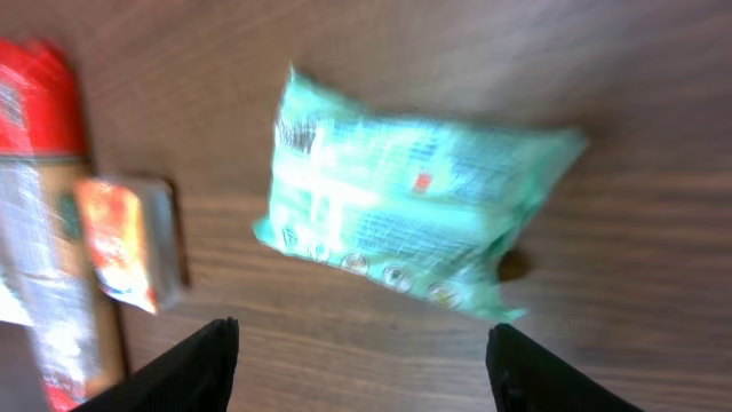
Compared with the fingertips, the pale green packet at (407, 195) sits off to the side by 0.6 in to the right.
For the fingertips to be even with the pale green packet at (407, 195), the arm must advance 2.2 in.
